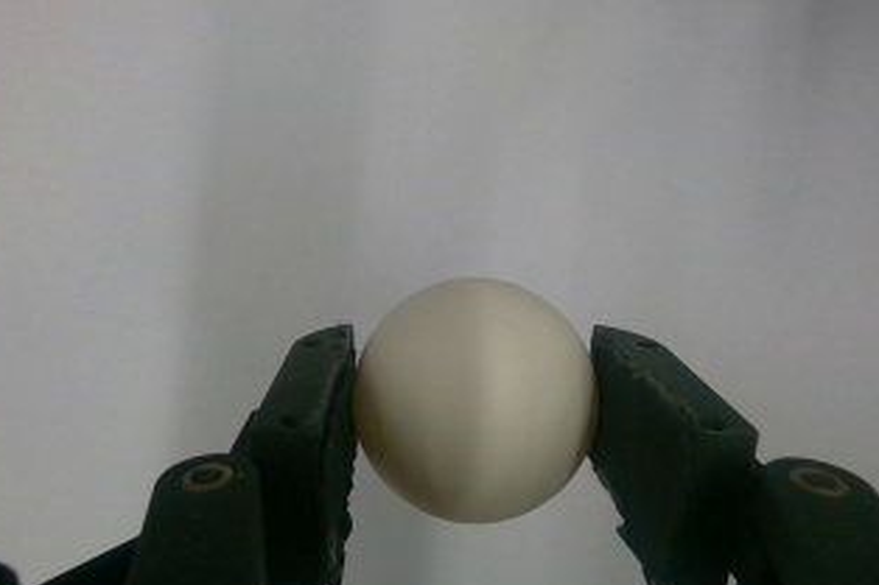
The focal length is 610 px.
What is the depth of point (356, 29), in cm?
23.8
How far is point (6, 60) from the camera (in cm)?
26.7
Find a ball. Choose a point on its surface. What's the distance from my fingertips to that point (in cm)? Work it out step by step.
Where the fingertips would meet: at (471, 376), depth ≈ 11.4 cm
Ball: at (474, 387), depth ≈ 7.9 cm
Forward = object depth − fingertip depth = 7.9 − 11.4 = -3.5 cm
Right of the fingertips ≈ -0.3 cm
Down from the fingertips ≈ -0.1 cm
Straight-line distance = √(forward² + right² + down²) = √((-3.5)² + (-0.3)² + (-0.1)²) = 3.5 cm
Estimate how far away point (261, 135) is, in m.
0.243
